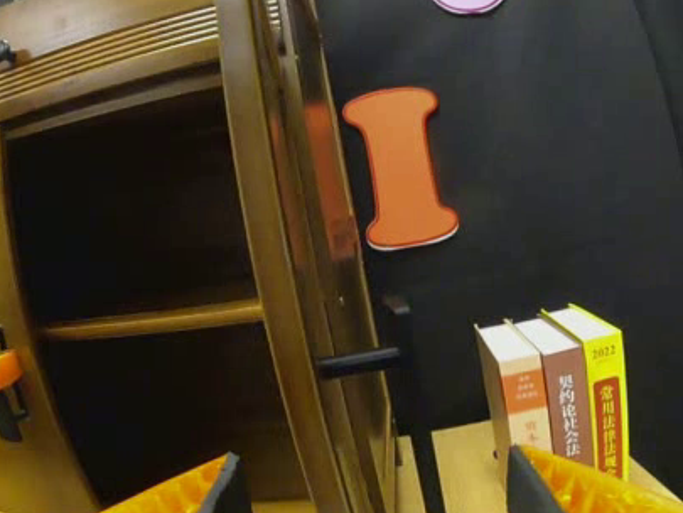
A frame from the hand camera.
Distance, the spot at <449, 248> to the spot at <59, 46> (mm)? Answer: about 688 mm
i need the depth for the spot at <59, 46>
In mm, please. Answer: about 416 mm
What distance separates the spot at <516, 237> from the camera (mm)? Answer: about 885 mm
